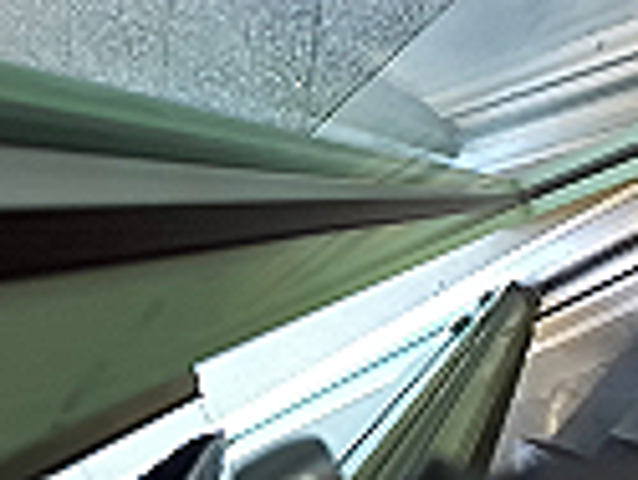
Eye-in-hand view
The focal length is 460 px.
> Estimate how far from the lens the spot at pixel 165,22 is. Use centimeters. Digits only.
109.1
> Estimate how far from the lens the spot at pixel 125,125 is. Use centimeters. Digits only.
14.6
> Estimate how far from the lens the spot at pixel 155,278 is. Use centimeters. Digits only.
13.8
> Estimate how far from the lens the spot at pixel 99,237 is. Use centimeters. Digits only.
11.8
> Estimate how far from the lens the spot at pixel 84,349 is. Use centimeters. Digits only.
12.1
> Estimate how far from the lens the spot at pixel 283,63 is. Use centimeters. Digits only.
104.0
